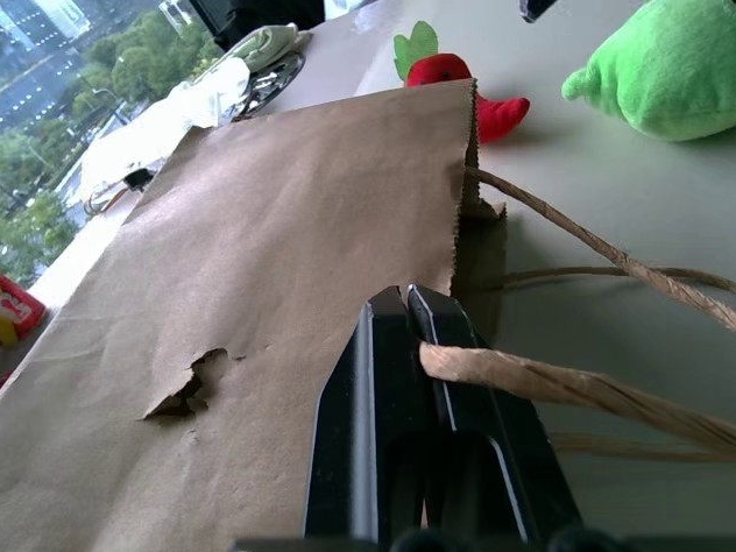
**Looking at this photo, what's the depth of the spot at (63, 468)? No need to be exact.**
Around 13 centimeters.

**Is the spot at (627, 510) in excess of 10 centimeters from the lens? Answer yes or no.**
yes

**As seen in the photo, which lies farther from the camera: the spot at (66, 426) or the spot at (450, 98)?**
The spot at (450, 98) is further.

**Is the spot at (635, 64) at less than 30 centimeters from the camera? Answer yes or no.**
yes

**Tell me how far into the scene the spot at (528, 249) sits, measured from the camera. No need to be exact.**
Looks like 21 centimeters.

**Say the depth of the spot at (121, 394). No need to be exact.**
15 centimeters.

